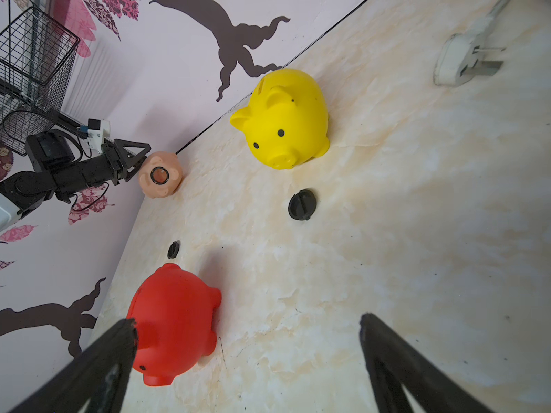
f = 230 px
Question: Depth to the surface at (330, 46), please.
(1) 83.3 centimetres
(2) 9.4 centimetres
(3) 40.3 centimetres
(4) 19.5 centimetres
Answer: 3

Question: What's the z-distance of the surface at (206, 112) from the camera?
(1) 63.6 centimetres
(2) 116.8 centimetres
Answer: 1

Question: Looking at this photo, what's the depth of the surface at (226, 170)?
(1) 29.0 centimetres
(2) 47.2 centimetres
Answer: 2

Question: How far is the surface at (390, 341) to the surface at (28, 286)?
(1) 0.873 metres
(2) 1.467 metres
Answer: 1

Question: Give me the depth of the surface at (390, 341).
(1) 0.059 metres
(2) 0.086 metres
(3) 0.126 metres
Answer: 2

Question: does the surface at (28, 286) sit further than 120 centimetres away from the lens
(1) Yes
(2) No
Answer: 2

